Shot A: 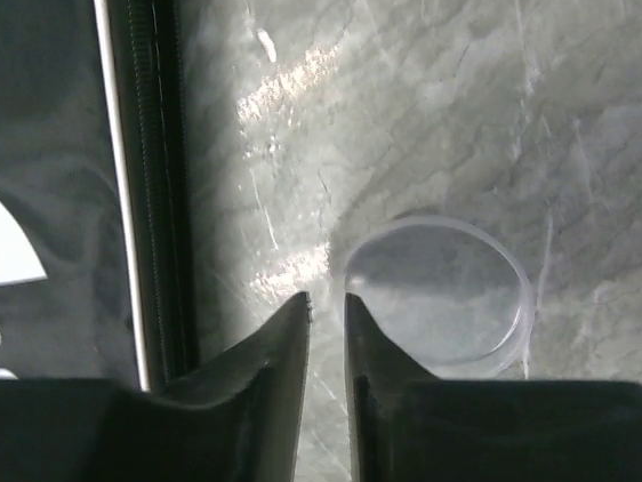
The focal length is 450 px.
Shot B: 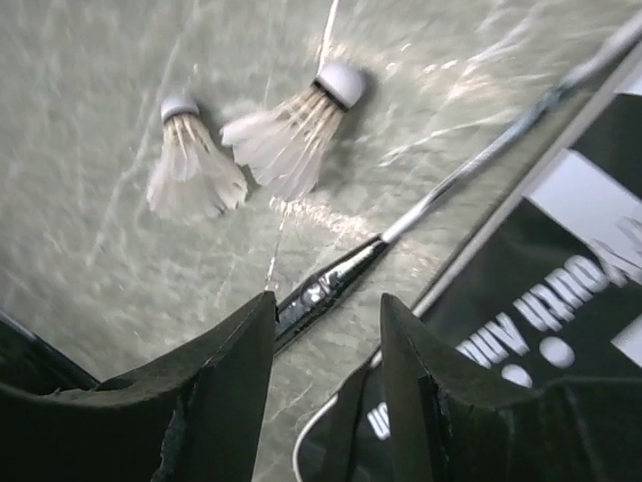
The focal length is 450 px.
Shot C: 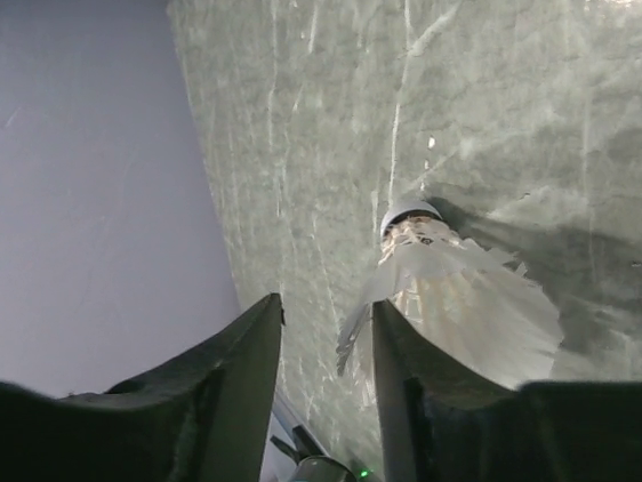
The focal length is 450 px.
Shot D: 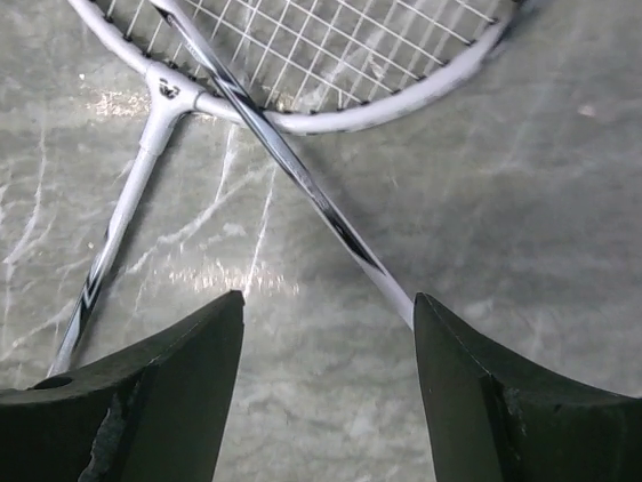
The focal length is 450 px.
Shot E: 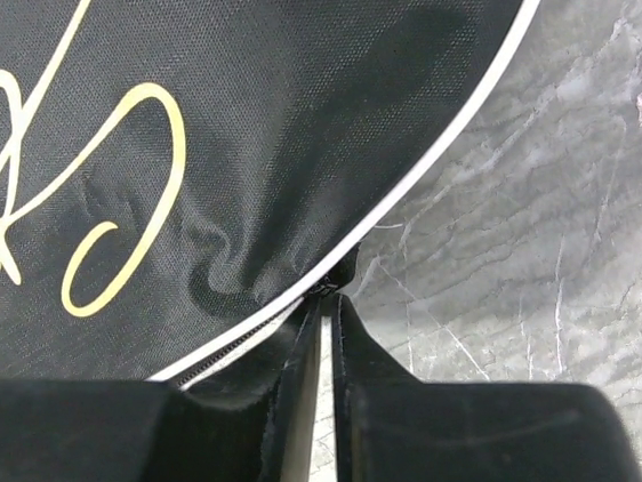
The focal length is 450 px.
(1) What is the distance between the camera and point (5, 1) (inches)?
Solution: 5.0in
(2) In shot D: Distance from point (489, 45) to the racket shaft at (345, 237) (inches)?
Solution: 3.3in
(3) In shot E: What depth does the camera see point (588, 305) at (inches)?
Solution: 5.4in
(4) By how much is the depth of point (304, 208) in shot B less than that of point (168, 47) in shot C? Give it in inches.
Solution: 8.7in
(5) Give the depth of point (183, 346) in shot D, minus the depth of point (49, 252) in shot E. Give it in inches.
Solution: -2.3in
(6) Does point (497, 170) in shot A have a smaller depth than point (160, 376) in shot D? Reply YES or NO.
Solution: NO
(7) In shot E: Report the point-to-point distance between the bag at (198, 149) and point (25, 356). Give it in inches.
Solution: 4.4in
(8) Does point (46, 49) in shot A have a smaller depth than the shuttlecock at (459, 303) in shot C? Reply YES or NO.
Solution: YES
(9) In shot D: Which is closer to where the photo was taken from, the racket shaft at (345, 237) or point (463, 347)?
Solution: point (463, 347)
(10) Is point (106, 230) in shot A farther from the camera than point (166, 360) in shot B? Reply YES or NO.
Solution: YES
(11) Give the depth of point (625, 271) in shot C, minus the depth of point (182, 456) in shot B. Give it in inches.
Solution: 2.1in
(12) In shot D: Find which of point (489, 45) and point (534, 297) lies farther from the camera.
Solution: point (534, 297)
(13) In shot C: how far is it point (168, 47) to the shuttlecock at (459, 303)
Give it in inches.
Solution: 19.6in
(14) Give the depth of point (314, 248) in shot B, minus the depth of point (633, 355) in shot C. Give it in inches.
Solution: 7.1in
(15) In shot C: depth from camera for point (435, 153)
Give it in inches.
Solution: 7.0in
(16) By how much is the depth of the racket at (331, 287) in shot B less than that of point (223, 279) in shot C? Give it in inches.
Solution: 13.7in
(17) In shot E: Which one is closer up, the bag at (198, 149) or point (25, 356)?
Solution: the bag at (198, 149)
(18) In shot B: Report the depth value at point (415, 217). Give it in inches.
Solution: 10.1in
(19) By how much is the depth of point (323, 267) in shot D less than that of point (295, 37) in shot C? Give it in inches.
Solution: 2.5in
